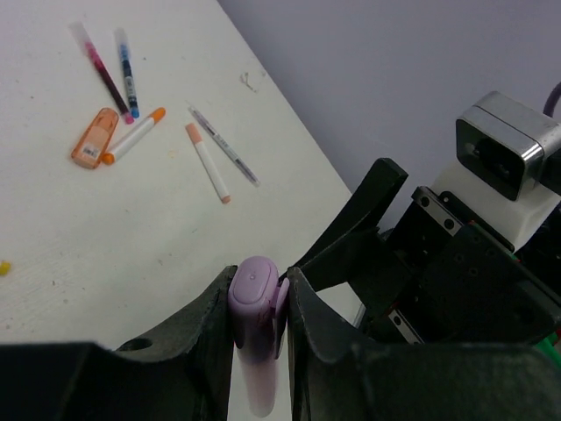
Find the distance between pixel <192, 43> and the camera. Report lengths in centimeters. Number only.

57.1

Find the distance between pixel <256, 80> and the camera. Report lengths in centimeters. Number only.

66.5

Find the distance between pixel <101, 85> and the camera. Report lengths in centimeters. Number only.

41.0

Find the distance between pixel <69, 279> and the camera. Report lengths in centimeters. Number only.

30.2

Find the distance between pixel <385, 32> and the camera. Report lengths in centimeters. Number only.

63.1

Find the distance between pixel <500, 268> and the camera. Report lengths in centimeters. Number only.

16.8

